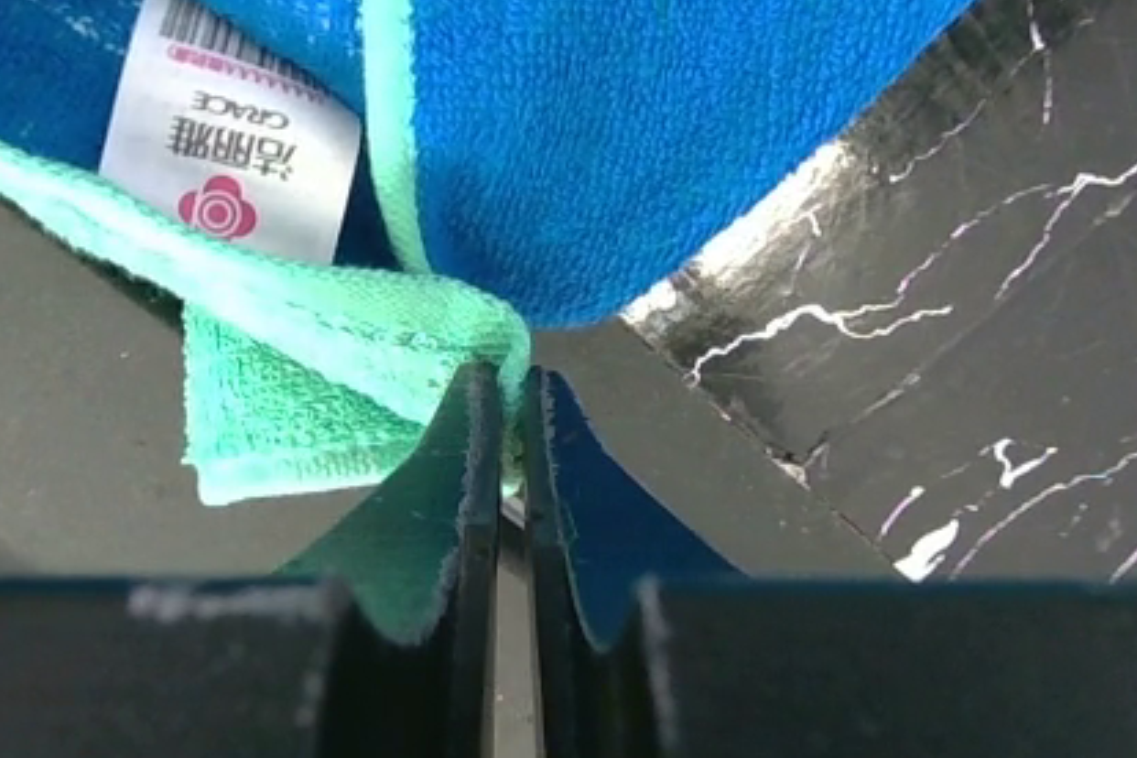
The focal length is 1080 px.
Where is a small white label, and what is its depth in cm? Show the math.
Pixel: (226, 122)
Endpoints: (121, 75), (350, 189)
Apparent span = sqrt((350 - 121)^2 + (189 - 75)^2) = 256 px
Physical span: about 3.0 cm
Depth = focal length * physical span / apparent span = 1080 * 3.0 / 256 = 12.7 cm
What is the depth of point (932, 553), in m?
0.192
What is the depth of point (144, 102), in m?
0.127
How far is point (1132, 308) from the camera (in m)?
0.175
